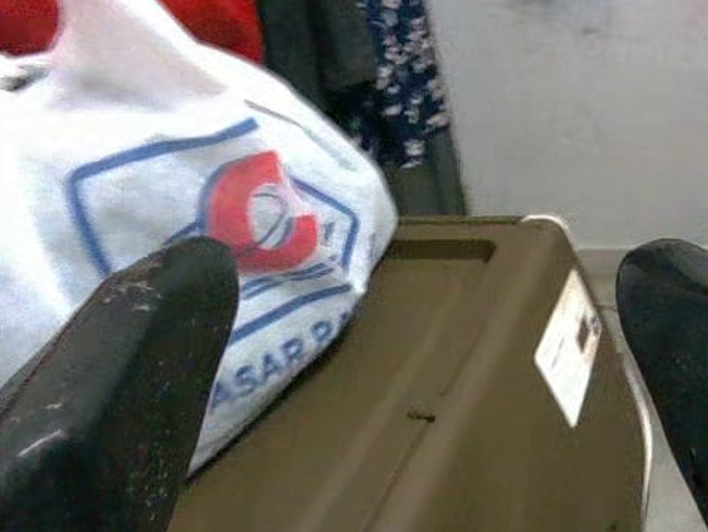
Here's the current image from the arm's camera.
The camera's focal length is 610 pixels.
Depth check: which is nearer the camera, the surface at (601, 339) or the surface at (230, 165)?

the surface at (230, 165)

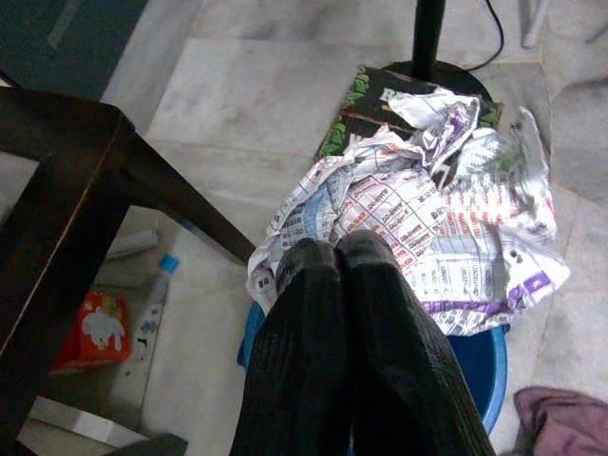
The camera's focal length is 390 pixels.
Depth check: which is nearer the camera, the surface at (519, 102) or the surface at (104, 205)?

the surface at (104, 205)

